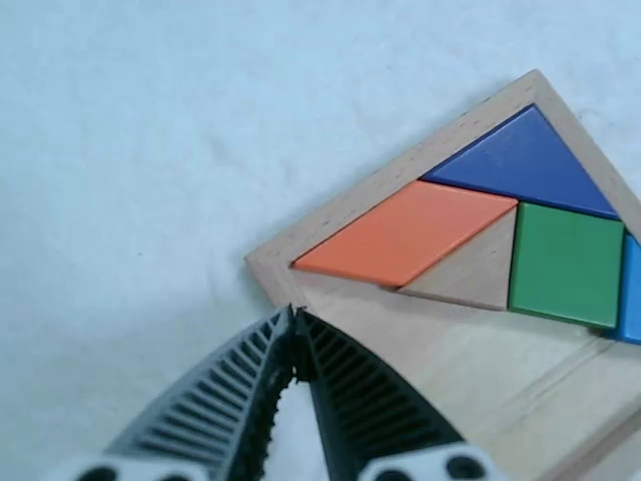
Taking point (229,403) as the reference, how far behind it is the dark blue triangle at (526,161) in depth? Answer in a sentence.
The range offset of the dark blue triangle at (526,161) beyond point (229,403) is 5.6 centimetres.

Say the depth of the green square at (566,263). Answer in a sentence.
The z-distance from the camera to the green square at (566,263) is 14.3 centimetres.

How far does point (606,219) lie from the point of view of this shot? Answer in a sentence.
Point (606,219) is at a depth of 14.6 centimetres.

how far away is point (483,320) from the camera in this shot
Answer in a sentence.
Point (483,320) is at a depth of 14.7 centimetres.

